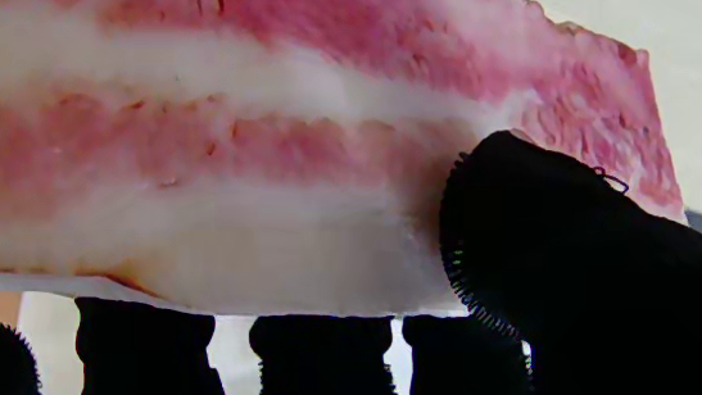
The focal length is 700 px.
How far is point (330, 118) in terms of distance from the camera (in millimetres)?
103

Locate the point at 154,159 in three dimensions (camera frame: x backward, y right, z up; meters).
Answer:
(-0.092, -0.026, 0.005)

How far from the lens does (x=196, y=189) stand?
0.093 metres

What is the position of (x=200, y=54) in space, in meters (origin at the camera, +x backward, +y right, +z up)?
(-0.097, -0.020, 0.019)

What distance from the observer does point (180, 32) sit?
9.7 centimetres

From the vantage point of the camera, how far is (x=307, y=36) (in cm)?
10.5

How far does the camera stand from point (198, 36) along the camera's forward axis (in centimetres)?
9.7

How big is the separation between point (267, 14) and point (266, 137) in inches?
0.72

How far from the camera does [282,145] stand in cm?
9.9

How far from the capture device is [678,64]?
13.26 inches

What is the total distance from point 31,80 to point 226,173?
0.026 m

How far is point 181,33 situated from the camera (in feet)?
0.317

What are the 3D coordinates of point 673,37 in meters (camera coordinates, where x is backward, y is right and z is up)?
(-0.311, 0.141, 0.070)

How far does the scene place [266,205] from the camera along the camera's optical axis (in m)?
0.097
